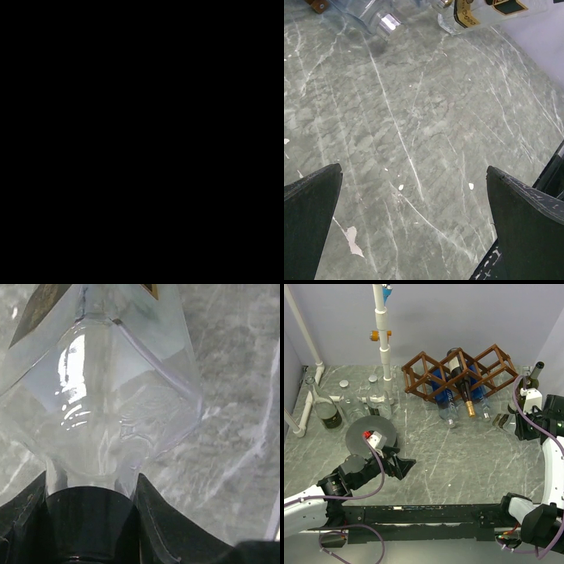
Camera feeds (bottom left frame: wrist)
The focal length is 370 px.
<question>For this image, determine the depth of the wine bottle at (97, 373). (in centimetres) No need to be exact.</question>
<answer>12 centimetres</answer>
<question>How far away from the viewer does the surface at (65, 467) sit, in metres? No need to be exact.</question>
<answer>0.11 metres</answer>
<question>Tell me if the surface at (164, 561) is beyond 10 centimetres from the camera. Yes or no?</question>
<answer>no</answer>
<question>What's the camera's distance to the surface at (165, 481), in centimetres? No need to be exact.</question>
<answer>33 centimetres</answer>
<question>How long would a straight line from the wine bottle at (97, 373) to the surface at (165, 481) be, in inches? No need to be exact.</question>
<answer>9 inches</answer>
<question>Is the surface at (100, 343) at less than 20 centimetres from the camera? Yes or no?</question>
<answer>yes</answer>
